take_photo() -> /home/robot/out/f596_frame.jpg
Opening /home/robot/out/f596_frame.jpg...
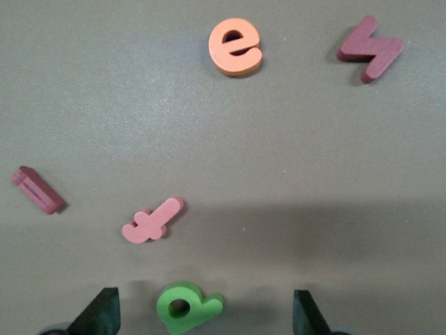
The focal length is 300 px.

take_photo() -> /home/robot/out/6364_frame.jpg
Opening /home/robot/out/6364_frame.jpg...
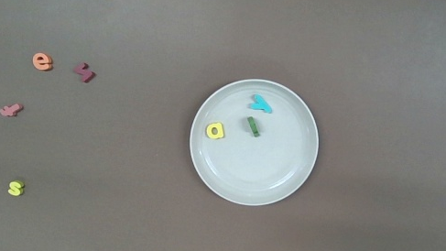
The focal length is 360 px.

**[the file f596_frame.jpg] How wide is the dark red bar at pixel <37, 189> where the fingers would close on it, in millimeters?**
11 mm

